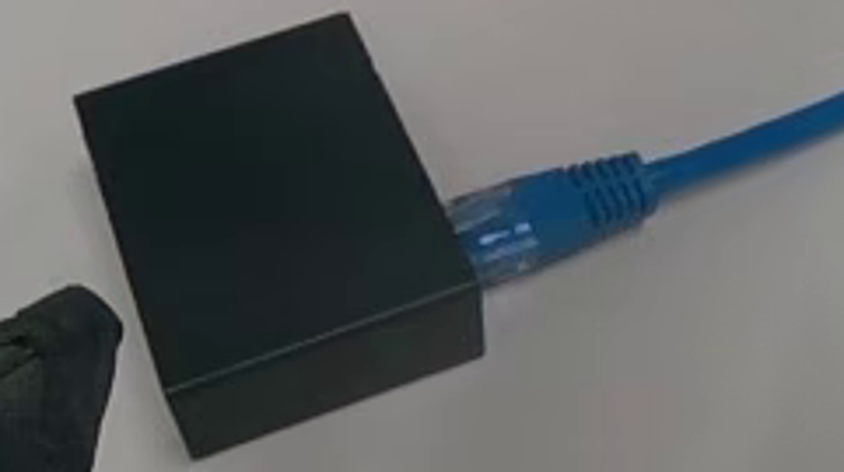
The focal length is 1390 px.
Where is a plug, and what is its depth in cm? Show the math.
Location: (544, 222)
Edge pixels: (543, 171), (576, 252)
Size in pixels = sqrt((576 - 543)^2 + (252 - 171)^2) = 87 px
Actual size ≈ 1.2 cm
Depth = focal length * actual size / size in pixels = 1390 * 1.2 / 87 = 19.2 cm
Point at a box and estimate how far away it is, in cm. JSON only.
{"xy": [274, 236], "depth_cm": 18.6}
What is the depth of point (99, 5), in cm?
23.7
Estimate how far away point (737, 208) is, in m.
0.205
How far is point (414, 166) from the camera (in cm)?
19.2
